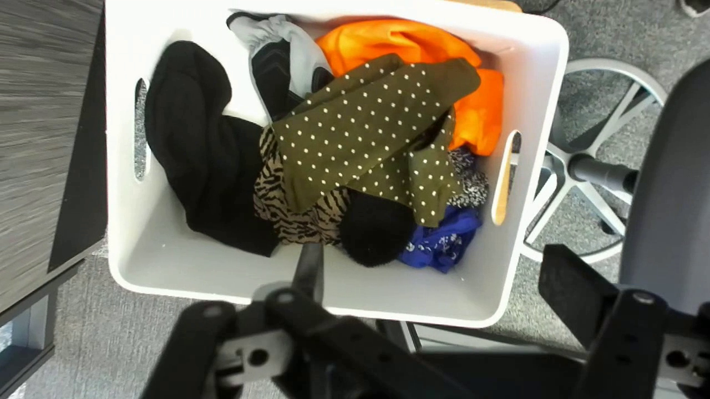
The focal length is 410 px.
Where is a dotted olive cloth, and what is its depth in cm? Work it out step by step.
Position in the image: (351, 139)
Edges: (274, 123), (448, 143)
Apparent span = sqrt((448 - 274)^2 + (143 - 123)^2) = 175 px
Actual span: about 17.4 cm
Distance from the camera = focal length * actual span / apparent span = 410 * 17.4 / 175 = 40.8 cm
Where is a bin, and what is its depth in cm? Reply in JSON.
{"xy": [168, 261], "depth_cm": 43.1}
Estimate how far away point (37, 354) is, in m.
1.204
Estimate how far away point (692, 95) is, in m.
0.484
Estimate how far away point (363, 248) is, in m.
0.476
